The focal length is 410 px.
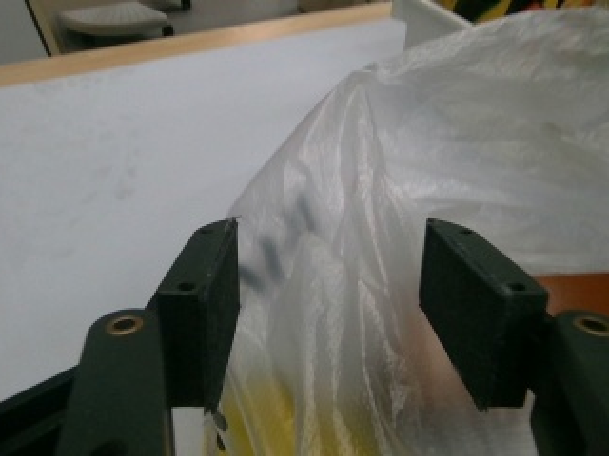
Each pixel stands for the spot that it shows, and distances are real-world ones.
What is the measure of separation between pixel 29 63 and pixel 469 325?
1.653 ft

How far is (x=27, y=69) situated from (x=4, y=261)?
28.0 centimetres

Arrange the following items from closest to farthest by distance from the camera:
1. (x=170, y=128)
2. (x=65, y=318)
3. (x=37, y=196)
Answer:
(x=65, y=318)
(x=37, y=196)
(x=170, y=128)

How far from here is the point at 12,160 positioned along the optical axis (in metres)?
0.287

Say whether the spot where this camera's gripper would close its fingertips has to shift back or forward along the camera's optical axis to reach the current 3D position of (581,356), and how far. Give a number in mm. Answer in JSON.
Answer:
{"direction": "back", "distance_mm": 55}

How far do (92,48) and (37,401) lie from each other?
6.529 ft

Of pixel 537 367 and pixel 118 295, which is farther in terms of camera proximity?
pixel 118 295

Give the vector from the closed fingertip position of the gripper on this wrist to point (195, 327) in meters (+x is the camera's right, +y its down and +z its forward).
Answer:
(-0.024, 0.010, -0.043)

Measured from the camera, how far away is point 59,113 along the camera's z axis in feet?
1.080

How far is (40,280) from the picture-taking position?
0.221 metres

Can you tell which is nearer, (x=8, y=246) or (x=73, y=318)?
(x=73, y=318)

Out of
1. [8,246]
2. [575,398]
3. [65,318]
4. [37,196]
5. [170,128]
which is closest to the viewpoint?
[575,398]

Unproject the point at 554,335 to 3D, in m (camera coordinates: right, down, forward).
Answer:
(0.039, 0.017, 0.066)

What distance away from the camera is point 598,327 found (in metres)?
0.066

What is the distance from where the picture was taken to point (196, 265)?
3.14 inches

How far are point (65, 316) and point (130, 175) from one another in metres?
0.112

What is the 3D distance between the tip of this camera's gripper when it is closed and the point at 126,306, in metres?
0.144

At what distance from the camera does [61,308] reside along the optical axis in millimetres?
210

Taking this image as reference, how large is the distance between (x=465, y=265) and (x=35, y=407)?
3.06 inches

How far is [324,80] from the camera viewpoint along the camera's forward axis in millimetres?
384

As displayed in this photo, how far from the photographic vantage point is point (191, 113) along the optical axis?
338mm

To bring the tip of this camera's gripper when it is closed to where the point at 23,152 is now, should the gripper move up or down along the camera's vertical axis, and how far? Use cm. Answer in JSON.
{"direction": "up", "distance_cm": 6.3}

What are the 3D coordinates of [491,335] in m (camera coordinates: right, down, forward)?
(0.033, 0.019, 0.073)

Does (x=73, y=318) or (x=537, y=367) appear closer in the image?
(x=537, y=367)

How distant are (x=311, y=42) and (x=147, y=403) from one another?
0.446m

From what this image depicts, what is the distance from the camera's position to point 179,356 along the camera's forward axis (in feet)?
0.236

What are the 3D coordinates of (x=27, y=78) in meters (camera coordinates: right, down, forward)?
(-0.274, -0.148, 0.395)
